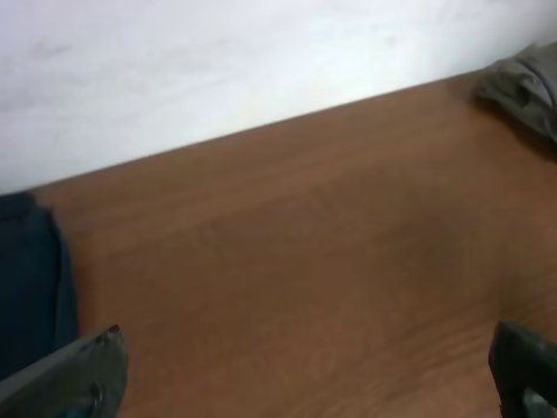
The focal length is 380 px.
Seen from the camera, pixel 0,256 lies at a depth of 0.41 m.
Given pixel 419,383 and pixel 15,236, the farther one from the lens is pixel 15,236.
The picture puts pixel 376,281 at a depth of 0.42 m.
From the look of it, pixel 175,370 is 0.37 m from the camera.
